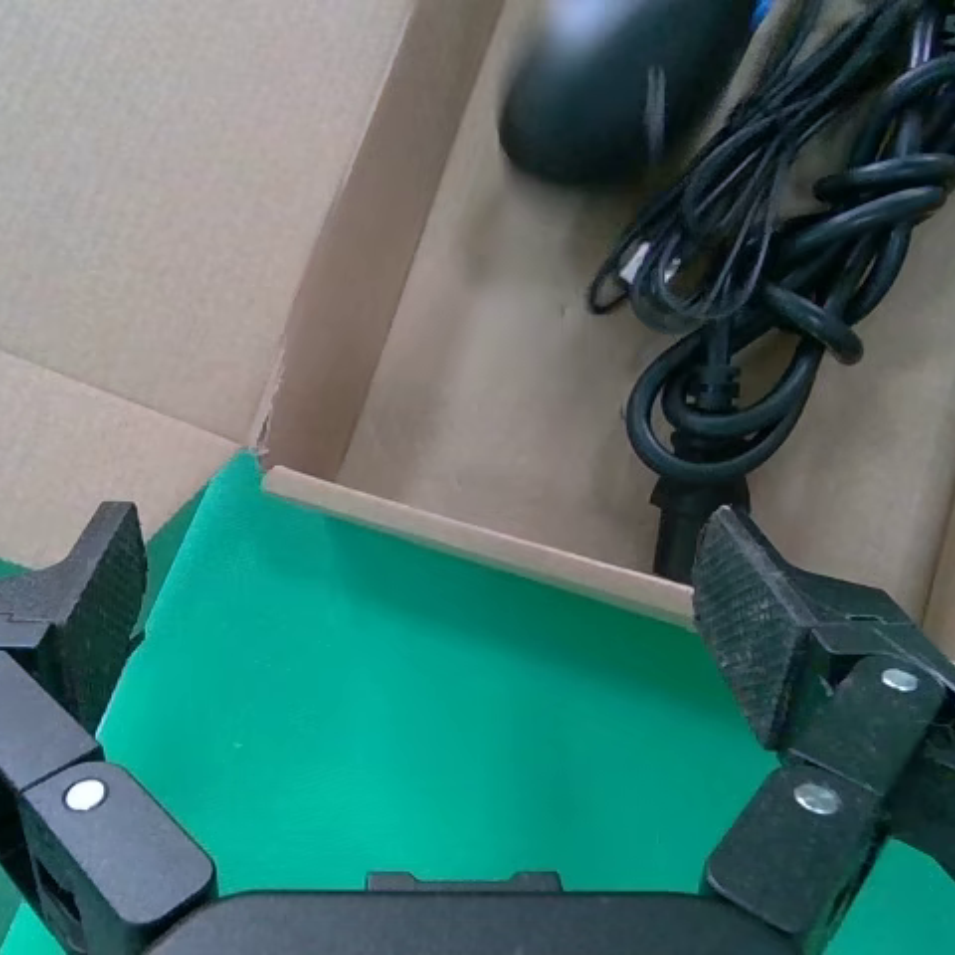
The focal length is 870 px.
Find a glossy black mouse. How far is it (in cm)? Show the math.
Location: (627, 68)
Opposite edges: (508, 92), (721, 92)
Size in pixels = 721 − 508 = 213 px
Physical size ≈ 5.7 cm
Distance from the camera = focal length × physical size / size in pixels = 870 × 5.7 / 213 = 23.3 cm
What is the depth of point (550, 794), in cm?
25.1
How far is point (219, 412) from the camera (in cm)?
22.9
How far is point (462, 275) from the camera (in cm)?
28.5
